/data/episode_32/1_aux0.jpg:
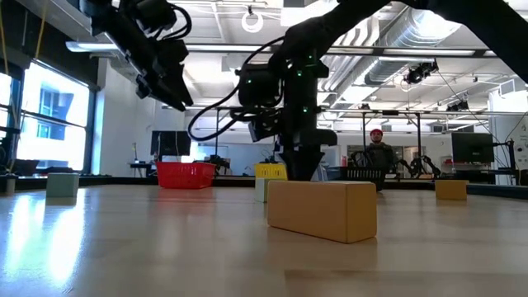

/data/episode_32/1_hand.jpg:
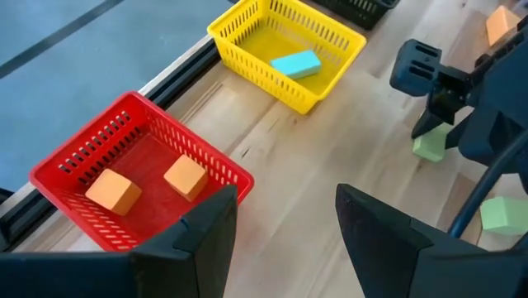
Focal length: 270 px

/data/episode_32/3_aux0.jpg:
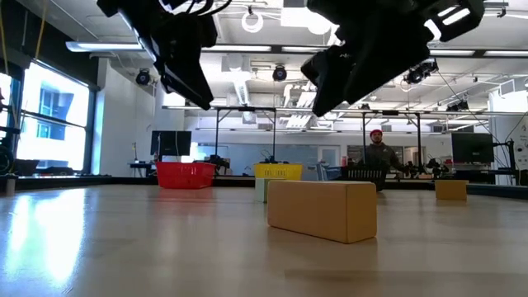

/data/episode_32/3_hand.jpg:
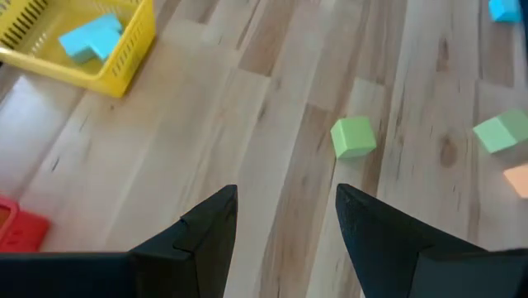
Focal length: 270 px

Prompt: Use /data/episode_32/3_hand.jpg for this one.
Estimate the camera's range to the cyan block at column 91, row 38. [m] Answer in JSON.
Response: {"answer_m": 0.272}

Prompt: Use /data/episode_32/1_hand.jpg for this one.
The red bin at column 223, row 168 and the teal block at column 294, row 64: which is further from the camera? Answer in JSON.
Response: {"answer": "teal block"}

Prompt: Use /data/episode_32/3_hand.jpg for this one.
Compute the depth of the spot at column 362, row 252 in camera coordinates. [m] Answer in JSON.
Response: {"answer_m": 0.083}

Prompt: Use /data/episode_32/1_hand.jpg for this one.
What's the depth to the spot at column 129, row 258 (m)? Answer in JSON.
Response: {"answer_m": 0.036}

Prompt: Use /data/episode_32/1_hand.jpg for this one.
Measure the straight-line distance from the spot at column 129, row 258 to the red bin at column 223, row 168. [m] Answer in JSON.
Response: {"answer_m": 0.213}

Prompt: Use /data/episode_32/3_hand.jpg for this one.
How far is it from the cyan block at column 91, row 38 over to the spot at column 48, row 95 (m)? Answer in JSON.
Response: {"answer_m": 0.074}

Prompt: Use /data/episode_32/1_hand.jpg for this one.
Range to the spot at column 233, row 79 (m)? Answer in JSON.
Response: {"answer_m": 0.341}

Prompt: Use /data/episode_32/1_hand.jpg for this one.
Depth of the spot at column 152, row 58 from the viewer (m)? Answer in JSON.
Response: {"answer_m": 1.387}

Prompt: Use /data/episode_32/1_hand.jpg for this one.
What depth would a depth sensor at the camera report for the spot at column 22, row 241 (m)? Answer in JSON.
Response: {"answer_m": 0.244}

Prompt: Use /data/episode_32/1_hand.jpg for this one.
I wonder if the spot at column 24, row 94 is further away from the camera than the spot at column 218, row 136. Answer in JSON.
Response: {"answer": true}

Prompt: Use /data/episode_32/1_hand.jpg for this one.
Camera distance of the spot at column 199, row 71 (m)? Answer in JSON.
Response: {"answer_m": 0.334}

